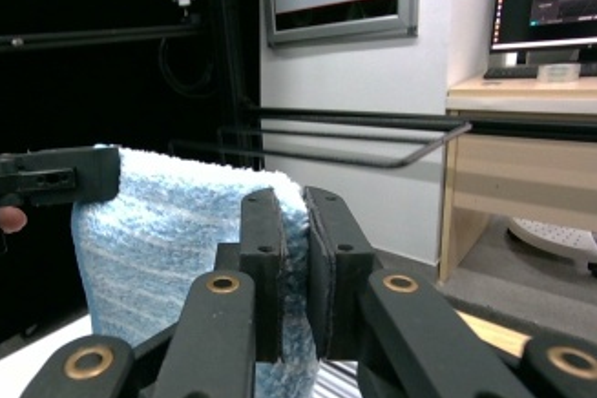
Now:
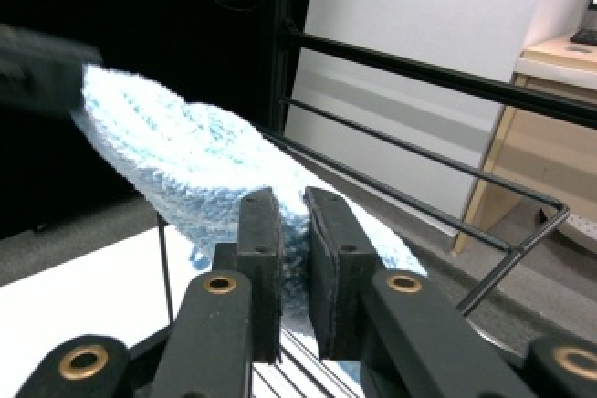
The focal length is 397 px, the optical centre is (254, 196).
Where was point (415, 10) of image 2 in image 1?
[352, 73]
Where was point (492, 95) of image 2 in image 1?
[433, 127]
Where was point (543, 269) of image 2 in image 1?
[525, 281]
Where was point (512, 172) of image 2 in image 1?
[470, 195]
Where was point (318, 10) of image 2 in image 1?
[270, 86]
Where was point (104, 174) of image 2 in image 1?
hidden
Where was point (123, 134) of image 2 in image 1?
moved
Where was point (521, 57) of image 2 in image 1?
[448, 96]
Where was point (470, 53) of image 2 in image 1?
[406, 100]
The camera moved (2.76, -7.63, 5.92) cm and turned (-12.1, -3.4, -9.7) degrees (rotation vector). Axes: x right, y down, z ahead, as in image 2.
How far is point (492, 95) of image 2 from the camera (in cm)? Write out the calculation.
Match in image 1: (433, 127)
Lens distortion: small
Without the rotation = (433, 127) rotated by (12.1, 3.4, 9.7) degrees = (490, 70)
Disparity in y = 70 - 95 = -25 px
Pixels from centre = 70 - 196 = -126 px
Depth = (focal length × move down - pixels from centre × move ahead) / disparity = (397 × (-7.63) - (-126) × 5.92) / (-25) = (-3029.11 - (-745.92)) / (-25) = -2283.19 / (-25) = 91.3 cm
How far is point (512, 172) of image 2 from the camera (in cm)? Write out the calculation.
Match in image 1: (470, 195)
Lens distortion: small
Without the rotation = (470, 195) rotated by (12.1, 3.4, 9.7) degrees = (509, 150)
Disparity in y = 150 - 172 = -22 px
Pixels from centre = 150 - 196 = -46 px
Depth = (focal length × move down - pixels from centre × move ahead) / disparity = (397 × (-7.63) - (-46) × 5.92) / (-22) = (-3029.11 - (-272.32)) / (-22) = -2756.79 / (-22) = 125.3 cm
